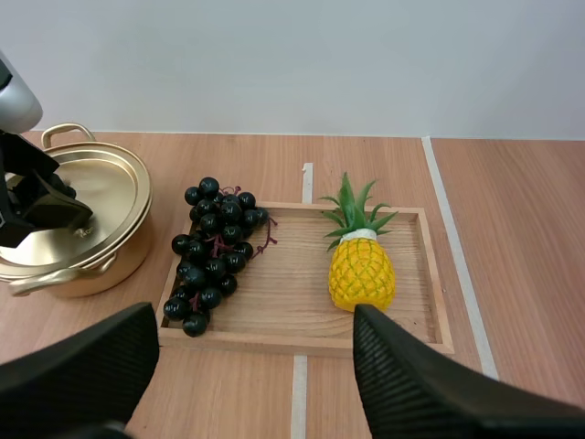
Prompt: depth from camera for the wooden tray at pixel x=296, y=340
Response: about 302 millimeters

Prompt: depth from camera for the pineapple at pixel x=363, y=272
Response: about 293 millimeters

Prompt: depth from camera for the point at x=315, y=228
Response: about 392 millimeters

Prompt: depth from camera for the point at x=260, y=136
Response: about 504 millimeters

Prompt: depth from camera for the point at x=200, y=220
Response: about 344 millimeters

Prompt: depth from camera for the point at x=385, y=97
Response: about 452 millimeters

